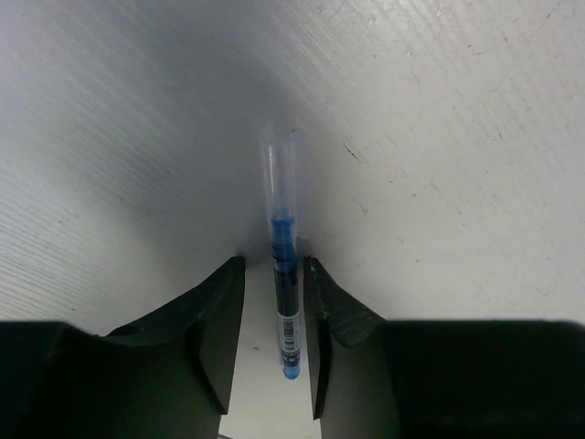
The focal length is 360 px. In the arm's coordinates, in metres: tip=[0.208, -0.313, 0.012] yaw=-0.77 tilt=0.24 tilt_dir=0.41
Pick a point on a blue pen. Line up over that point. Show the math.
Blue pen: pixel (277, 141)
Spot straight below the gripper: (272, 263)
Gap right in the picture ≈ 0.003 m
Gap up in the picture ≈ 0.054 m
Picture right, in the arm's axes = (cos(yaw), sin(yaw)) = (cos(-0.77), sin(-0.77)) = (0.718, -0.696)
Picture up, in the arm's axes = (-sin(yaw), cos(yaw)) = (0.696, 0.718)
Move = gap right × picture right + gap up × picture up = 0.003 × (0.718, -0.696) + 0.054 × (0.696, 0.718) = (0.040, 0.037) m
Target = tip + move = (0.208, -0.313) + (0.040, 0.037) = (0.248, -0.276) m
Length of the move = √(0.040² + 0.037²) = 0.054 m
Lined up before moving (within 0.02 m)? 0.054 ≥ 0.02, so no
